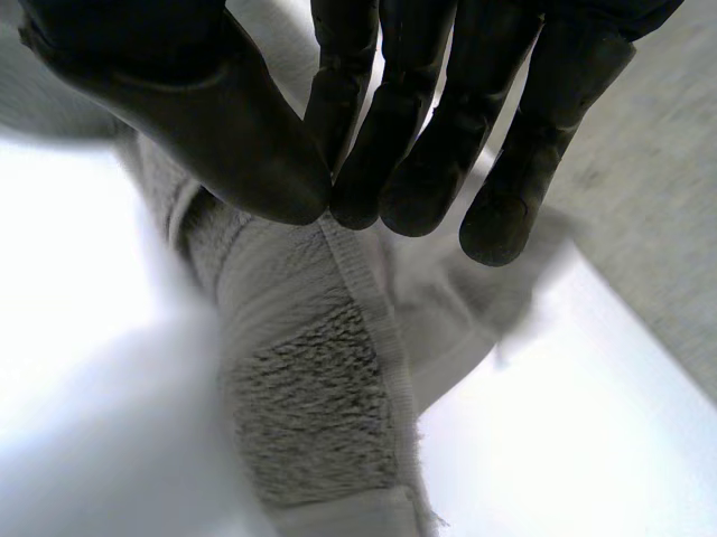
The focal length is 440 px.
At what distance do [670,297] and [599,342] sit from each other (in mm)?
118

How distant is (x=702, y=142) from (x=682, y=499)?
369mm

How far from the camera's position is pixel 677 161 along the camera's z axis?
1.605 feet

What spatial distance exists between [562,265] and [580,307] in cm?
5.5

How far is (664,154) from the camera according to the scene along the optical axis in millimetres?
494

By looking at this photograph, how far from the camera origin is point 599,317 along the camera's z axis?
20.12 inches

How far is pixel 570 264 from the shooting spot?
21.42 inches

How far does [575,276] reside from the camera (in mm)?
532

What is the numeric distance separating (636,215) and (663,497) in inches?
11.98

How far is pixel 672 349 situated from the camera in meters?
0.528

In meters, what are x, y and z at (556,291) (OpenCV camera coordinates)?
(0.229, 0.030, 0.499)

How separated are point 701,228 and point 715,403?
0.208 metres

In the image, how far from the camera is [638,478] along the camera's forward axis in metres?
0.422

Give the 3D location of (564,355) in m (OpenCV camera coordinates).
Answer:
(0.219, 0.095, 0.459)

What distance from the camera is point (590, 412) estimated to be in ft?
1.434

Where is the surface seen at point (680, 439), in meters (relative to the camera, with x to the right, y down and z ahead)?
(0.345, 0.185, 0.462)

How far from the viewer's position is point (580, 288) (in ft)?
1.735

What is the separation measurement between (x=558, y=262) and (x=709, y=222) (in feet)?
0.524
